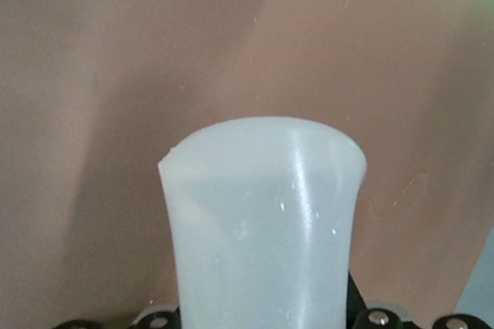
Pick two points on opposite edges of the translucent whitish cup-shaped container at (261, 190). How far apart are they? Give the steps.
Physical size ≈ 5.0 cm
Edge pixels: (175, 252), (348, 252)
Apparent size = 348 - 175 = 173 px
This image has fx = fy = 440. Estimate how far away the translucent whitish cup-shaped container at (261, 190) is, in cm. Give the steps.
Depth = focal length · physical size / apparent size = 440 · 5.0 / 173 = 12.7 cm
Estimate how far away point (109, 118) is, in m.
0.205
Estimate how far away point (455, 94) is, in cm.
45.0
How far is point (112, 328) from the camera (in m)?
0.253
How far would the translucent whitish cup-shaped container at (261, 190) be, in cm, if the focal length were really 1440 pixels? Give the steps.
Depth = focal length · physical size / apparent size = 1440 · 5.0 / 173 = 41.6 cm
